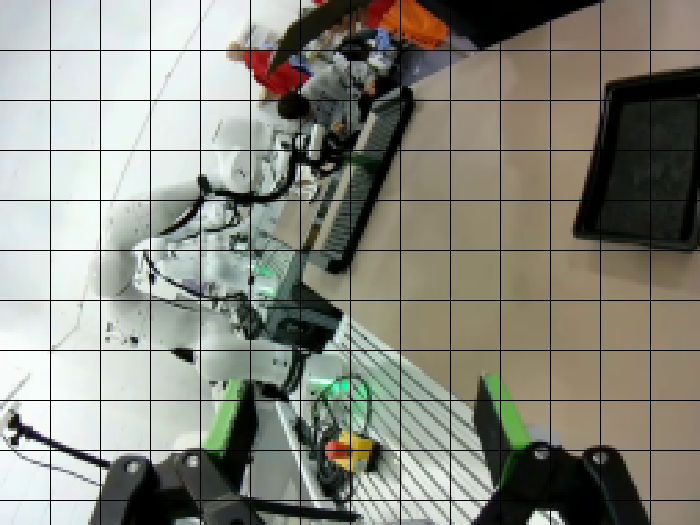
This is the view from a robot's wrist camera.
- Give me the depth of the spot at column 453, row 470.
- 0.6 m.
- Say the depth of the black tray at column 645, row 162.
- 0.3 m.
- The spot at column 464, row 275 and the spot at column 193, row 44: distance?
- 5.4 m.
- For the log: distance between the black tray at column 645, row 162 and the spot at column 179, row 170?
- 5.4 m.
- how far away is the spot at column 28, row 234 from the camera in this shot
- 4.2 m.
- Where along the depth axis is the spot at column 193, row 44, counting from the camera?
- 4.5 m.
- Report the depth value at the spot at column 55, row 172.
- 4.2 m.
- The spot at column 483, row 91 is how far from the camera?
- 0.6 m.
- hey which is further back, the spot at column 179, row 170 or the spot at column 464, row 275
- The spot at column 179, row 170.
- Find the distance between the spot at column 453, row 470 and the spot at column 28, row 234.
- 5.8 m.
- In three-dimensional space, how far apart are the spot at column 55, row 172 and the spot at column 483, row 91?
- 5.5 m.
